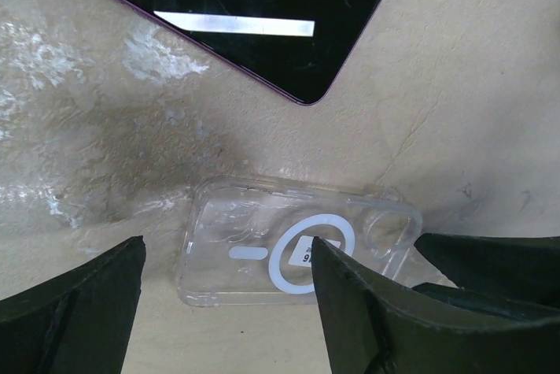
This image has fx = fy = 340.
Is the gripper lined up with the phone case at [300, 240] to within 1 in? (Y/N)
N

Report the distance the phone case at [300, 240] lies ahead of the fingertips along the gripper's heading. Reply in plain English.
The fingertips would draw level with the phone case at [300, 240] after a forward move of 2.8 cm.

